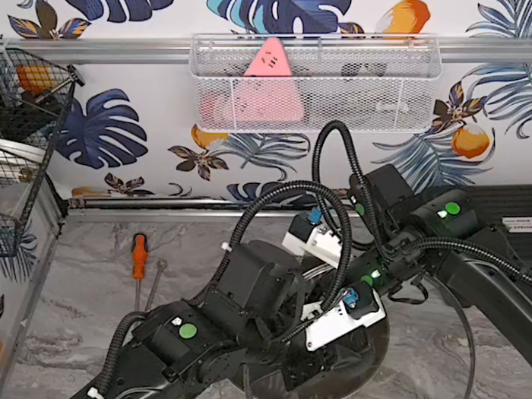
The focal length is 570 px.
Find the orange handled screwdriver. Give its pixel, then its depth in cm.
(140, 254), 115.0 cm
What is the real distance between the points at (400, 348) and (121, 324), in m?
0.644
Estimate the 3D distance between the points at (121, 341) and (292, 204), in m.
0.844
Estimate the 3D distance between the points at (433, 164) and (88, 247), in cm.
74.3
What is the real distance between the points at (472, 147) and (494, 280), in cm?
66.8
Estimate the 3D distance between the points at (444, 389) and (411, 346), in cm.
9.8
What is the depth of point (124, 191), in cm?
129.9
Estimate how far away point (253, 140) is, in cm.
112.6
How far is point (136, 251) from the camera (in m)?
1.146
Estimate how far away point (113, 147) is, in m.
1.149
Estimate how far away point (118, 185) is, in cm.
127.8
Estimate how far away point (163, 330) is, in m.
0.511
